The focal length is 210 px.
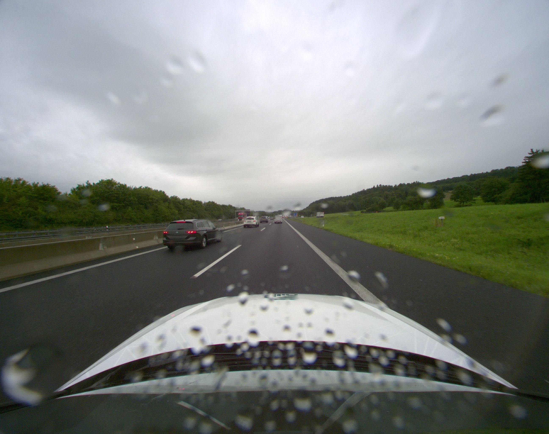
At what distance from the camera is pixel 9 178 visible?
43559mm

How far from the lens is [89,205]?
52.7 metres

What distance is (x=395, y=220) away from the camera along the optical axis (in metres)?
20.3

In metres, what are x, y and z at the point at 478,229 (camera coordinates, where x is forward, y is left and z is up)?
(10.43, -10.15, -0.70)

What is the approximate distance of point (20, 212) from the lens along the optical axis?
38348 mm

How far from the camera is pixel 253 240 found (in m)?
13.5

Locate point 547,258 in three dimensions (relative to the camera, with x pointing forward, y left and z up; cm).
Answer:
(632, -827, -129)

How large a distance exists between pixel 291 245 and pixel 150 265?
6.63m

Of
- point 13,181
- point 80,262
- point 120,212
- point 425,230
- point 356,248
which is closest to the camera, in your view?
point 80,262

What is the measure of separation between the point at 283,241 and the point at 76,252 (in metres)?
9.44

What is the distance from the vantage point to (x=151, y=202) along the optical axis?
234ft

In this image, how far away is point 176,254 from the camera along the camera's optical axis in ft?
28.3

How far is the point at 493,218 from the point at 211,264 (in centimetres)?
1576

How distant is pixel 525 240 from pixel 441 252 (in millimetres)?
3130

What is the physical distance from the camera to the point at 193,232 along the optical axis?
929cm

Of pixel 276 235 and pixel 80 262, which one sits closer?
pixel 80 262

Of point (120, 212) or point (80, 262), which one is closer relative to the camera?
point (80, 262)

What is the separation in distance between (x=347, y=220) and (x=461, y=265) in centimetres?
2847

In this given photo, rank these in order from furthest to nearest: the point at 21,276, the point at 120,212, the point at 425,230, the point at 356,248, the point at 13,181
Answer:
the point at 120,212, the point at 13,181, the point at 425,230, the point at 356,248, the point at 21,276

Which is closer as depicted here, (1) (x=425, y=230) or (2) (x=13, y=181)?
(1) (x=425, y=230)

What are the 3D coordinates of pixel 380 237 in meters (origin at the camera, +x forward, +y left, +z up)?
(13.74, -6.84, -1.42)

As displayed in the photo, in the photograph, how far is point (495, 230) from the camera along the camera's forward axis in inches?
380

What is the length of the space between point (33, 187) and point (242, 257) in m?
67.9
